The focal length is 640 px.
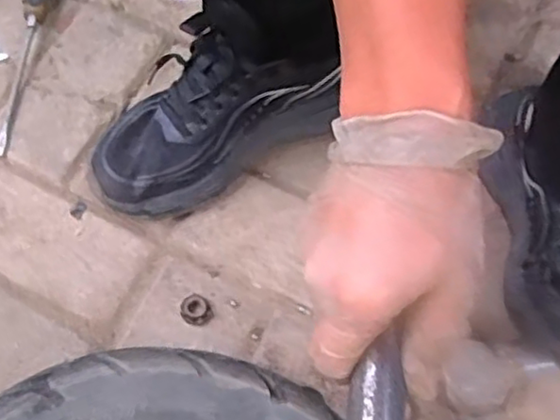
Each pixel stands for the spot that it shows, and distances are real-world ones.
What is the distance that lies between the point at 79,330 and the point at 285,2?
28.2cm

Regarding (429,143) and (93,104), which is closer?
(429,143)

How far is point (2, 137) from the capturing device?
0.549 m

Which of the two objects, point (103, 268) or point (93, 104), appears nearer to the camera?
point (103, 268)

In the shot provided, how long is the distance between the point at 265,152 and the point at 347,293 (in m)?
0.306

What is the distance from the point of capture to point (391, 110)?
0.958 feet

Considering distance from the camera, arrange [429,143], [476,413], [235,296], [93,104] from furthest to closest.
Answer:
[93,104] → [235,296] → [476,413] → [429,143]

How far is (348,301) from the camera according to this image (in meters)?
0.287

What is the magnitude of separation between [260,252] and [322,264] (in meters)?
0.242

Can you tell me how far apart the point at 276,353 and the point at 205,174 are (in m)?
0.155

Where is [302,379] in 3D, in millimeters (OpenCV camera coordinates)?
(17, 131, 492)

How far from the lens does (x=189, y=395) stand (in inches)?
15.13

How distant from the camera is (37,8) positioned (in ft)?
1.994

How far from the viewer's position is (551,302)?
1.575ft

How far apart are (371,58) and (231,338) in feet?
0.901

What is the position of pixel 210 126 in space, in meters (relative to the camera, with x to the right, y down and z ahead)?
(-0.055, -0.064, 0.505)

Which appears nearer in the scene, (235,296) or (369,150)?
(369,150)

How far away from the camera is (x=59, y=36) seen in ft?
2.039

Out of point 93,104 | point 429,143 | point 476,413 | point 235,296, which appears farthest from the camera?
point 93,104

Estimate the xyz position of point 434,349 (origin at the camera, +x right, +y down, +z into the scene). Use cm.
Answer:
(6.9, 6.4, 30.1)

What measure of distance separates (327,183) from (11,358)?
0.967 ft

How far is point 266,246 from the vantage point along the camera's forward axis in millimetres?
542

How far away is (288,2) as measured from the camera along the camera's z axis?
1.529ft
